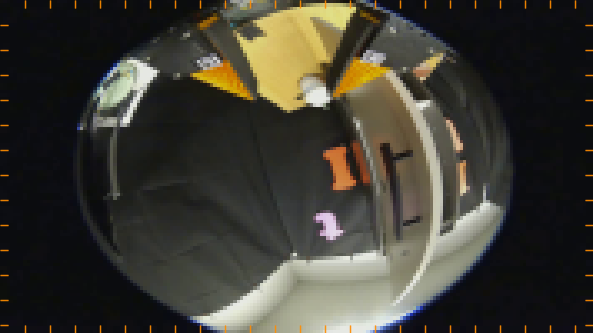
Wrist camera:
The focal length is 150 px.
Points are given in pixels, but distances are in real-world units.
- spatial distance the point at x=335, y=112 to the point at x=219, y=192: 34 inches
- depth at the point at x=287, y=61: 17 inches
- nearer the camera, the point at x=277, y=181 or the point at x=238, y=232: The point at x=238, y=232
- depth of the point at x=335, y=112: 32 inches
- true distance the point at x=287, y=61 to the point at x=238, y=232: 41 inches
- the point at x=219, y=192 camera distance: 29 inches
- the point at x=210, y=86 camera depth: 28 inches
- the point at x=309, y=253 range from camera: 46 inches
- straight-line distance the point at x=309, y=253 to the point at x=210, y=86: 69 inches
